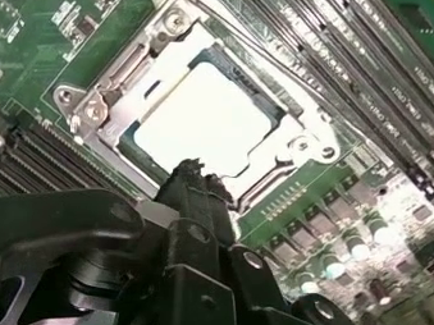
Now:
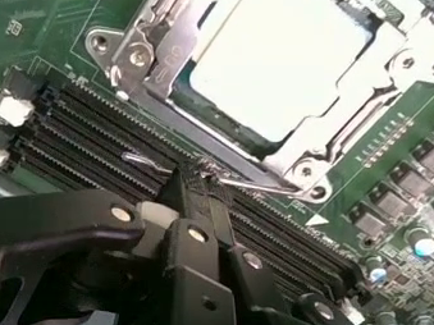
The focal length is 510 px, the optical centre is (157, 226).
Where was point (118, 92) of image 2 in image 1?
[75, 137]
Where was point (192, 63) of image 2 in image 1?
[137, 123]
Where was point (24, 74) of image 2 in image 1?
[0, 113]
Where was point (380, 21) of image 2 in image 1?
[284, 112]
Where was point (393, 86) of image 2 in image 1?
[292, 161]
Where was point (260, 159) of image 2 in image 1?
hidden
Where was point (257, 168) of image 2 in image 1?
hidden
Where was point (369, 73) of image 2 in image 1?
[273, 149]
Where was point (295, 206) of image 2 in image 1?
hidden
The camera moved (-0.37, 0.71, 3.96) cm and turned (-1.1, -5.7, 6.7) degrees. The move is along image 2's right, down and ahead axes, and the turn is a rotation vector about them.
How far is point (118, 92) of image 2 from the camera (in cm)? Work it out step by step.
Same point in image 1: (75, 137)
Lens distortion: small
Without the rotation = (75, 137) rotated by (1.1, 5.7, -6.7) degrees = (116, 135)
Parallax in y = 135 - 92 = 43 px
Pixels from centre = 135 - 226 = -91 px
Depth = (focal length * move down - pixels from centre * move ahead) / parallax = (510 * 0.71 - (-91) * 3.96) / 43 = (362.1 - (-360.36)) / 43 = 722.46 / 43 = 16.8 cm
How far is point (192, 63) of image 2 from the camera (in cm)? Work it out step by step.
Same point in image 1: (137, 123)
Lens distortion: small
Without the rotation = (137, 123) rotated by (1.1, 5.7, -6.7) degrees = (175, 113)
Parallax in y = 113 - 63 = 50 px
Pixels from centre = 113 - 226 = -113 px
Depth = (focal length * move down - pixels from centre * move ahead) / parallax = (510 * 0.71 - (-113) * 3.96) / 50 = (362.1 - (-447.48)) / 50 = 809.58 / 50 = 16.2 cm
